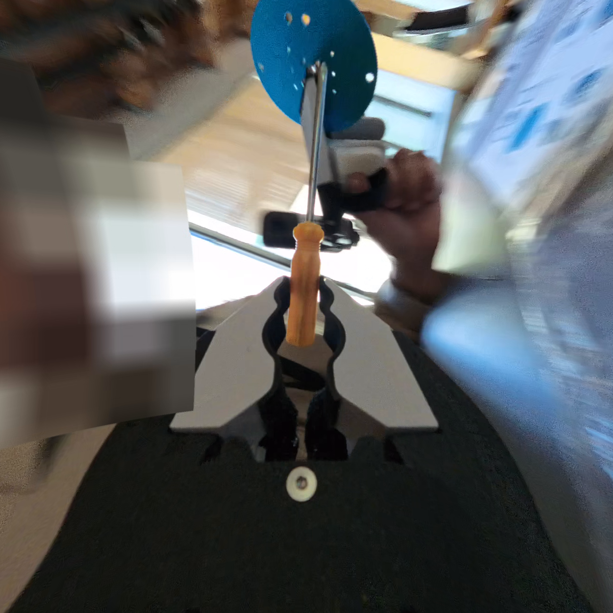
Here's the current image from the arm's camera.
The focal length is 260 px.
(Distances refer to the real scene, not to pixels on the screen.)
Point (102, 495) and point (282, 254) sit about 2.25 meters from each other.
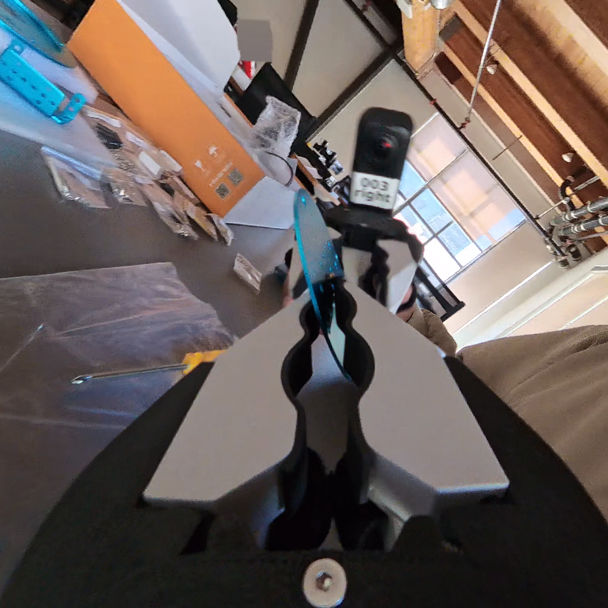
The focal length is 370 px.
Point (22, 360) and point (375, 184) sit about 0.27 meters from each other.
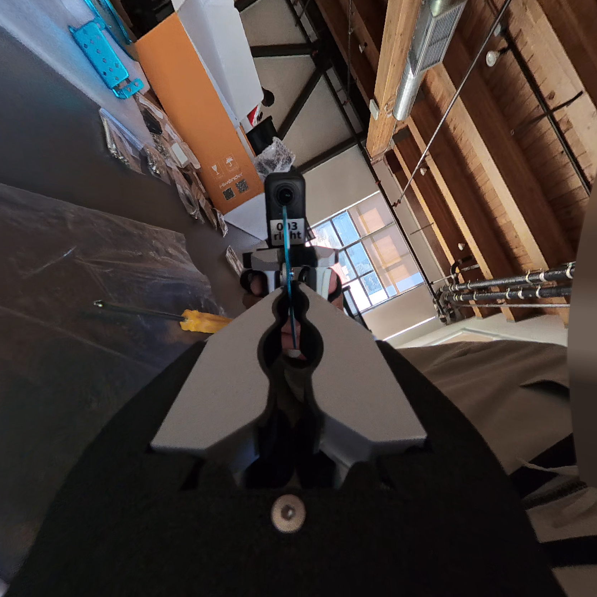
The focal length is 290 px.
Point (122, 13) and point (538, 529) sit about 5.17 meters from each other.
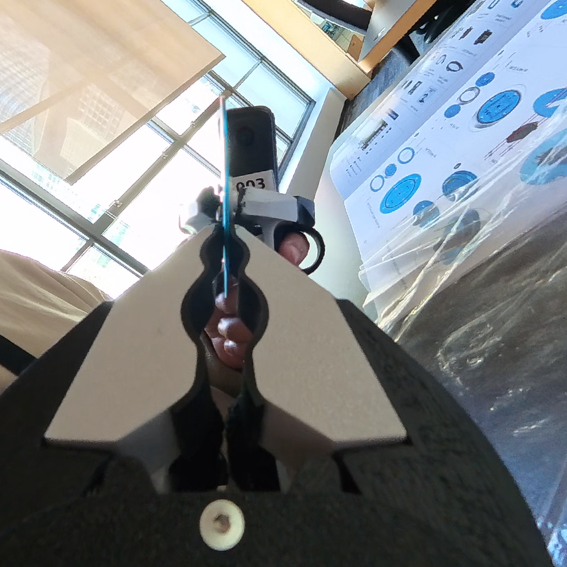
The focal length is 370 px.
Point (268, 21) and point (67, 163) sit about 3.44 meters from each other.
